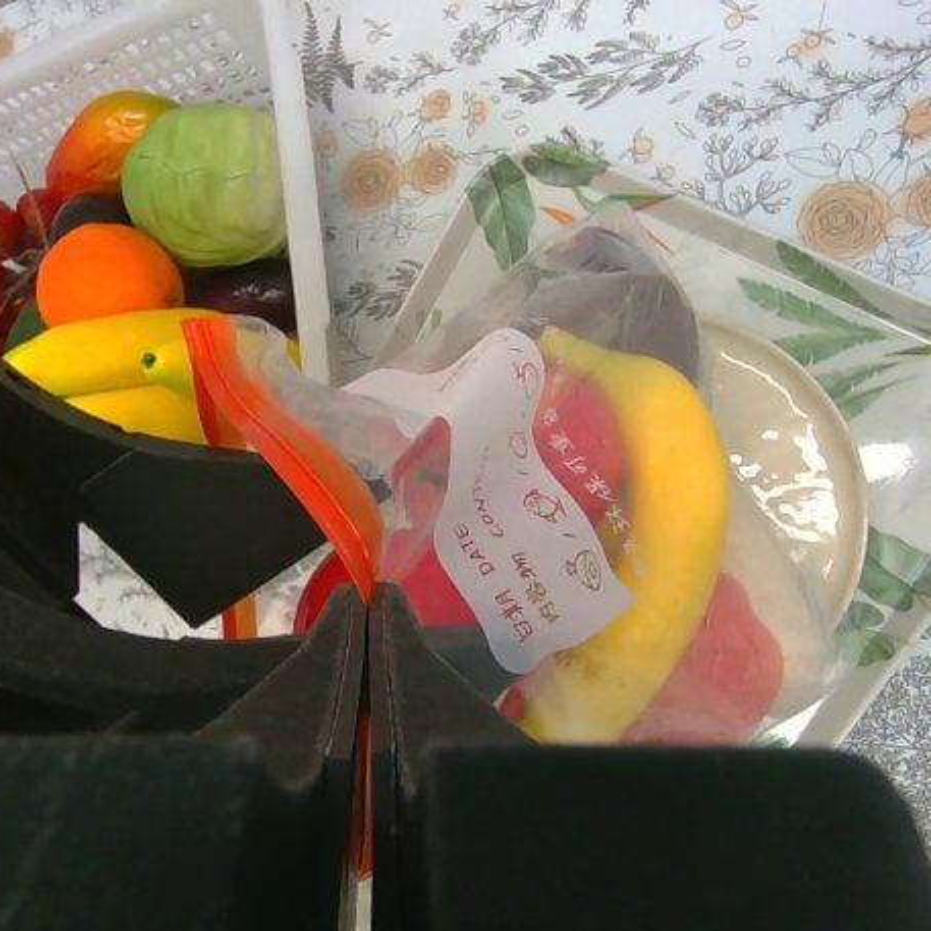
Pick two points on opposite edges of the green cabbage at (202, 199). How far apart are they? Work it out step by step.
Real span: about 8.1 cm
Endpoints: (193, 105), (210, 266)
Span in pixels = sqrt((210 - 193)^2 + (266 - 105)^2) = 162 px
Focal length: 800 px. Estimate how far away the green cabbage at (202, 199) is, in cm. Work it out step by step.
Distance = focal length * real span / span in pixels = 800 * 8.1 / 162 = 40.0 cm
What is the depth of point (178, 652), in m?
0.140
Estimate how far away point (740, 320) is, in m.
0.402
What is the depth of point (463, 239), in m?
0.462
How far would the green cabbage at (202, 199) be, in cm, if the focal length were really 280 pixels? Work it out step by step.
Distance = focal length * real span / span in pixels = 280 * 8.1 / 162 = 14.0 cm
